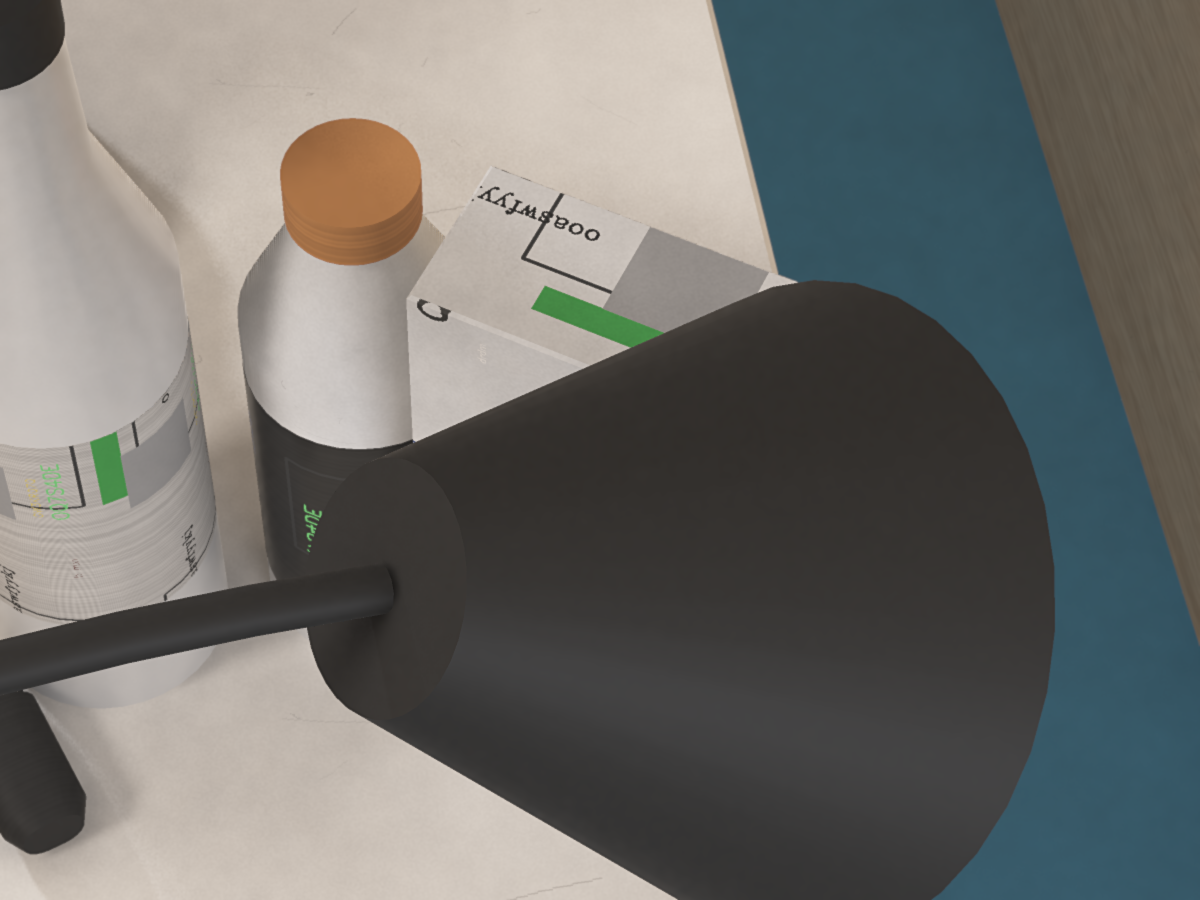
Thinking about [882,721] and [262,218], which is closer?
[882,721]

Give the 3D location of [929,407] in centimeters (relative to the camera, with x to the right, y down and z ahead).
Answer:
(5.3, -0.7, 47.3)

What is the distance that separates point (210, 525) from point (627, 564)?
0.282 meters

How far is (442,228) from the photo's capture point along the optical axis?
819 mm

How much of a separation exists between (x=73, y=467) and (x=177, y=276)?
1.91 inches

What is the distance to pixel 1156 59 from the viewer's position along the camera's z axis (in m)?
1.513

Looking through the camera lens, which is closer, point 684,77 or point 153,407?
point 153,407

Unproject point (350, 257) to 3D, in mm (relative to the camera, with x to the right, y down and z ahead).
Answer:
(-53, -41, 625)

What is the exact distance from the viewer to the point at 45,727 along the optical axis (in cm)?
71.1

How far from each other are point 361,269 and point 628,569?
0.205m

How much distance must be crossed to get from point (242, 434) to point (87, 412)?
0.493 feet

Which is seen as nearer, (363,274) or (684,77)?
(363,274)

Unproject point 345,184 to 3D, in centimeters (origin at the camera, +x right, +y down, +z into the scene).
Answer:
(-5.4, -5.6, 62.3)

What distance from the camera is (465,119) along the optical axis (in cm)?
84.1

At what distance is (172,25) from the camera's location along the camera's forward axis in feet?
2.816

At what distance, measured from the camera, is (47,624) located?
2.295 feet

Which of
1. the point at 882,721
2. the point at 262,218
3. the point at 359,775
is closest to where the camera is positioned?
the point at 882,721

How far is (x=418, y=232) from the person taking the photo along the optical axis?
2.101 feet

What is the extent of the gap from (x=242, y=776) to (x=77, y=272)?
16.6 centimetres

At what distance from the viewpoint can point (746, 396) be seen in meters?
0.467

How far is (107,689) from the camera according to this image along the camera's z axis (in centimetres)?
72.4

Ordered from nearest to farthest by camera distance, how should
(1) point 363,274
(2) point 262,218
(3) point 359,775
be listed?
1. (1) point 363,274
2. (3) point 359,775
3. (2) point 262,218

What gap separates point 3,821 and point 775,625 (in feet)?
1.000
